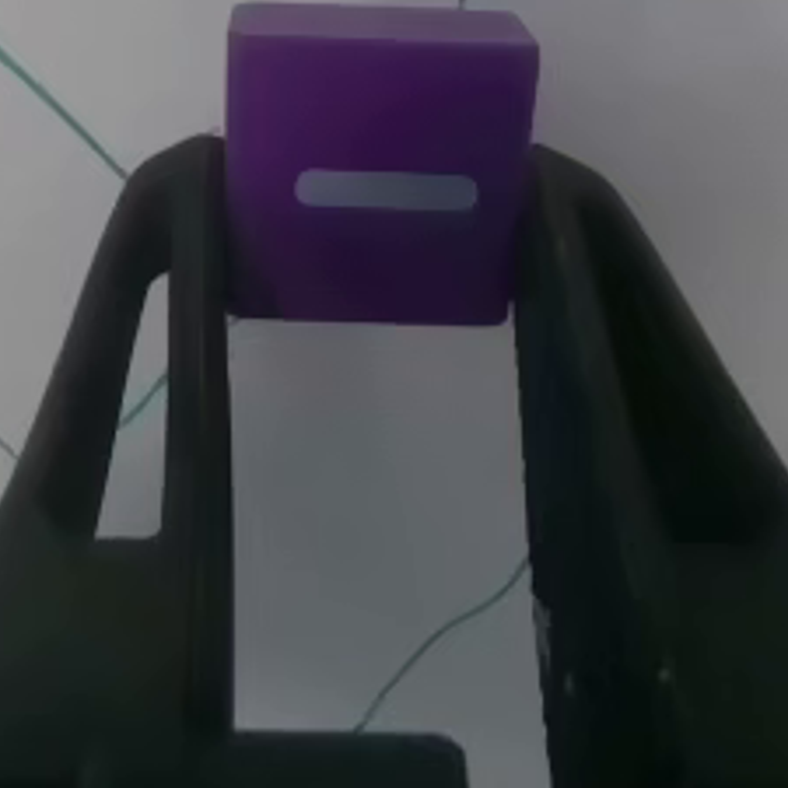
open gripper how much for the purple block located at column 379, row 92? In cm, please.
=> 2.9 cm
